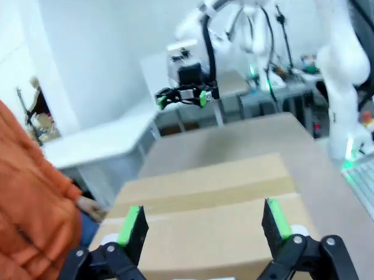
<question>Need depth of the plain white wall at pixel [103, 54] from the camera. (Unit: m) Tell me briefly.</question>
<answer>Looks like 2.24 meters.</answer>
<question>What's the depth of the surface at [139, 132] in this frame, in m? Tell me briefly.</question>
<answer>Close to 1.13 meters.</answer>
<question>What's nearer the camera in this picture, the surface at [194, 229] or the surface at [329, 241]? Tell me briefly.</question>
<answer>The surface at [329, 241], by the look of it.</answer>
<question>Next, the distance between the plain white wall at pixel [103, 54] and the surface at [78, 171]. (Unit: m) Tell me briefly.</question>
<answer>Just about 1.32 meters.</answer>
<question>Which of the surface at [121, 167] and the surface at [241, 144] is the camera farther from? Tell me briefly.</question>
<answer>The more distant is the surface at [121, 167].</answer>
